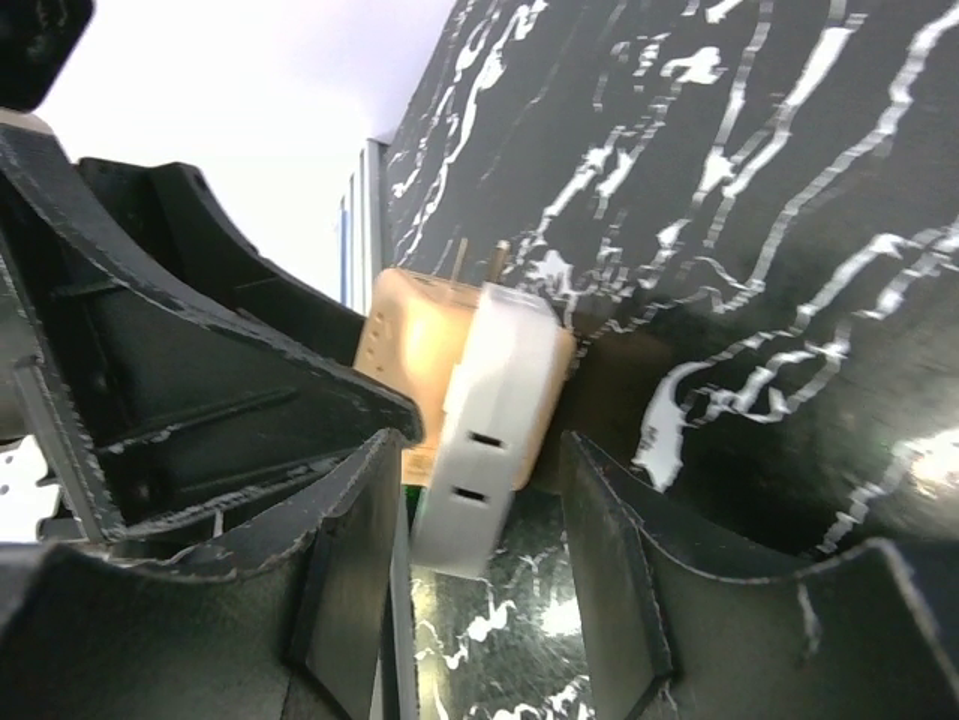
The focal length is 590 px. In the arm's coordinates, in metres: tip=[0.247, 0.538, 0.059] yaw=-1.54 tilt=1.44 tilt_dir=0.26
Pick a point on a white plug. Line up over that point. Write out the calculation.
White plug: pixel (487, 420)
Where the gripper would land: (491, 445)
Gap right in the image ≈ 0.001 m
Gap up in the image ≈ 0.006 m
Image right, in the arm's axes = (cos(yaw), sin(yaw)) = (cos(-1.54), sin(-1.54)) = (0.031, -1.000)
Image up, in the arm's axes = (-sin(yaw), cos(yaw)) = (1.000, 0.031)
Move = gap right · image right + gap up · image up = 0.001 · (0.031, -1.000) + 0.006 · (1.000, 0.031) = (0.006, -0.001) m
Target = tip + move = (0.247, 0.538) + (0.006, -0.001) = (0.253, 0.537) m
Distance to move = √(0.006² + (-0.001)²) = 0.006 m
Lined up before the move (within 0.02 m)? 0.006 < 0.02, so yes
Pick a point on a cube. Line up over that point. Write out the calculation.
Cube: pixel (393, 338)
Where the gripper would land: (491, 445)
Gap right in the image ≈ -0.028 m
Gap up in the image ≈ 0.040 m
Image right, in the arm's axes = (cos(yaw), sin(yaw)) = (cos(-1.54), sin(-1.54)) = (0.031, -1.000)
Image up, in the arm's axes = (-sin(yaw), cos(yaw)) = (1.000, 0.031)
Move = gap right · image right + gap up · image up = -0.028 · (0.031, -1.000) + 0.040 · (1.000, 0.031) = (0.039, 0.029) m
Target = tip + move = (0.247, 0.538) + (0.039, 0.029) = (0.286, 0.567) m
Distance to move = √(0.039² + 0.029²) = 0.049 m
Lined up before the move (within 0.02 m)? 0.049 ≥ 0.02, so no
